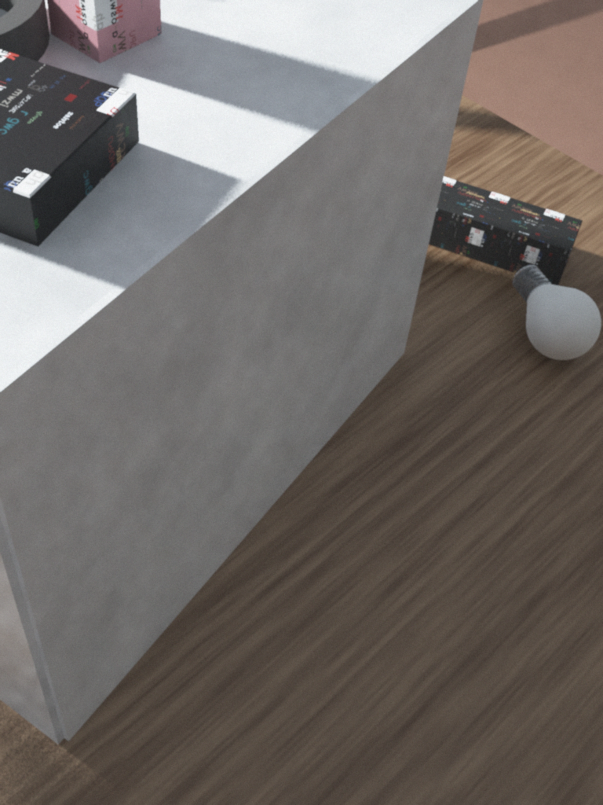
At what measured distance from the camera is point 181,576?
1.993 feet

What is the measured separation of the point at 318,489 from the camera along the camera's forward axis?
2.325 feet

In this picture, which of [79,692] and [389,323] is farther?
[389,323]

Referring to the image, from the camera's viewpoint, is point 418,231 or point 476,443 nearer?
point 418,231

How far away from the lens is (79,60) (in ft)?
1.62

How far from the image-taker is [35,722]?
0.57m

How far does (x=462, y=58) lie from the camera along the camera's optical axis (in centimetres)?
58.9

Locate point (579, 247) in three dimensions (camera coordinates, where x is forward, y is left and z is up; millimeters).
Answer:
(907, -257, 144)

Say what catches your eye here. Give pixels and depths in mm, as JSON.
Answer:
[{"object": "bulb", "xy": [557, 315], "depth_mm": 770}]

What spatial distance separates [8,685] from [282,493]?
0.23 metres

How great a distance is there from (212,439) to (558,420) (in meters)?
0.34

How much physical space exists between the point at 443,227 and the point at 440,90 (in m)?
0.29

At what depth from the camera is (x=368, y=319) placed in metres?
0.68

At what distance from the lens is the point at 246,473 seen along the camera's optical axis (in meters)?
0.62

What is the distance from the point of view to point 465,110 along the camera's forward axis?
40.91 inches

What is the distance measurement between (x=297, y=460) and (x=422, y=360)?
16.3 cm

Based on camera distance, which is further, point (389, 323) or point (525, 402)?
point (525, 402)

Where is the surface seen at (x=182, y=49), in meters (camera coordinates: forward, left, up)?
(0.508, 0.062, 0.183)
